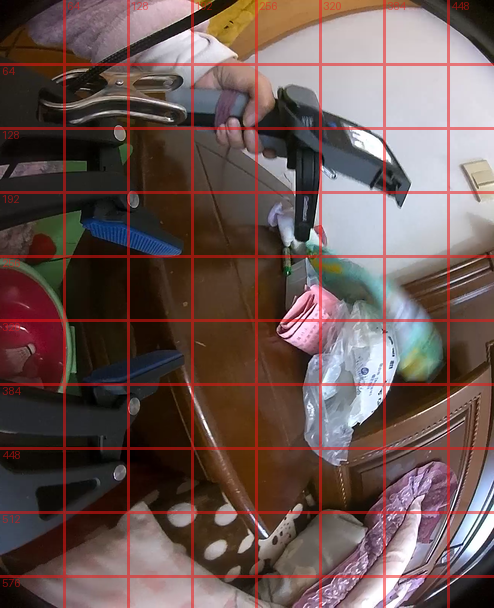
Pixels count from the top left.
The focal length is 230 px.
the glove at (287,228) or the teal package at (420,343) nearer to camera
teal package
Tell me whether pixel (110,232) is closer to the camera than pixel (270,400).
Yes.
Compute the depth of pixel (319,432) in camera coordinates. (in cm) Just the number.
19.0
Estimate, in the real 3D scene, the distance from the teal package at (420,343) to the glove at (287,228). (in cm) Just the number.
20.6
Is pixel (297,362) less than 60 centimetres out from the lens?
Yes.
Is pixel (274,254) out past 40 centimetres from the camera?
No.
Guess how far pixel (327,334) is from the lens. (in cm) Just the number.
21.2
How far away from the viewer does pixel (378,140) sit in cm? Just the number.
14.0
